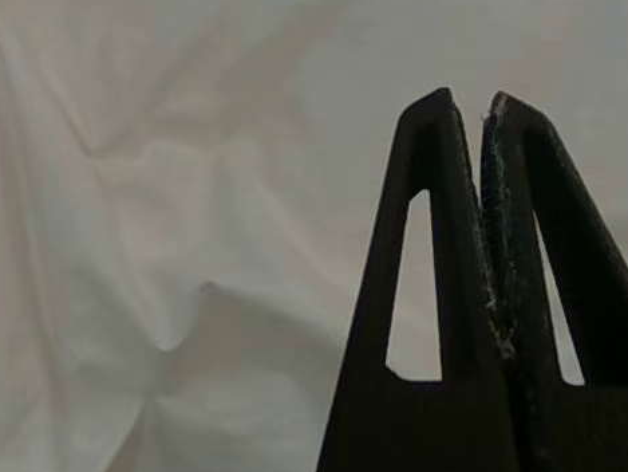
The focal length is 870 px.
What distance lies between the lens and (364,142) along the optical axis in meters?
0.403

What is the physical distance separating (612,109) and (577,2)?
0.057m

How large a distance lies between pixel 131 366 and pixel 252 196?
0.092 meters

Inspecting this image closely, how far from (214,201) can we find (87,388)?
9.8 cm

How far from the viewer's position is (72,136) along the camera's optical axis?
16.17 inches

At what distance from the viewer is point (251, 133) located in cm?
42.0

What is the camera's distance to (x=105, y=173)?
1.351ft

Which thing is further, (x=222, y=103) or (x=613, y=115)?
(x=222, y=103)

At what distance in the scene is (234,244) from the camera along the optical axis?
1.329ft

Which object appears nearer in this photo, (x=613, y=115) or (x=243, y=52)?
(x=613, y=115)

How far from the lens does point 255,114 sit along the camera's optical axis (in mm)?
421

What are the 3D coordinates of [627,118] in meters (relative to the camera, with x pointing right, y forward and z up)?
(0.143, 0.378, 0.053)

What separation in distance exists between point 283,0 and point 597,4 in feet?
0.503

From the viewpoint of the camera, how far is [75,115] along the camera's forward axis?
0.416 meters

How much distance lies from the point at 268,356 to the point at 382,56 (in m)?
0.148

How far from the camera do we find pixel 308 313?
1.275ft

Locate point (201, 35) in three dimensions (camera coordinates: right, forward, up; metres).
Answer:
(-0.055, 0.427, 0.099)

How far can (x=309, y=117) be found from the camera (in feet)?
1.356

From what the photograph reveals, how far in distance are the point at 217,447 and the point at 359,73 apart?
0.182 metres

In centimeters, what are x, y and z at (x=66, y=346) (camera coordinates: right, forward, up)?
(-10.3, 38.5, -4.6)
